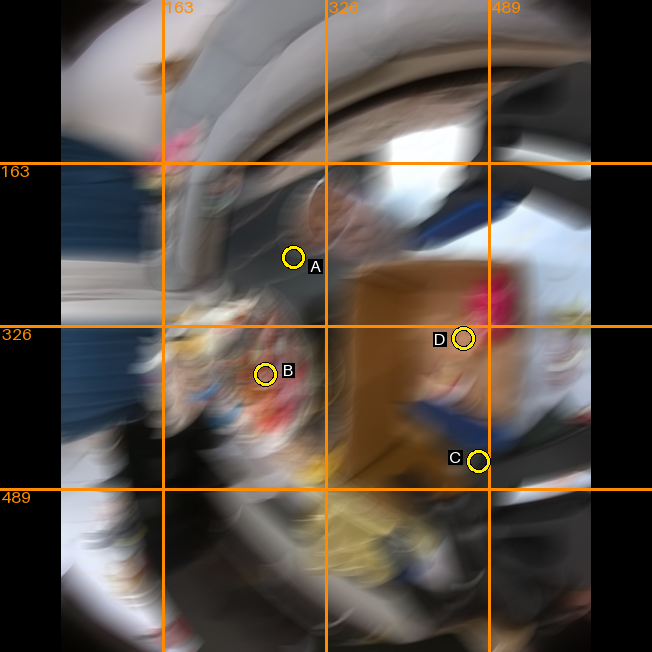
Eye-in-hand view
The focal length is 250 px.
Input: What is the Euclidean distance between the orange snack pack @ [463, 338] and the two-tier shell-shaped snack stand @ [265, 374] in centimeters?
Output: 29.3 cm
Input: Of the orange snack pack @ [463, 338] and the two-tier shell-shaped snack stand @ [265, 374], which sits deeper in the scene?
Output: the two-tier shell-shaped snack stand
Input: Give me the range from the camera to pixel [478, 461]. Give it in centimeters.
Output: 6.8 cm
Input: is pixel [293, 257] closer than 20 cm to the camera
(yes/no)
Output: no
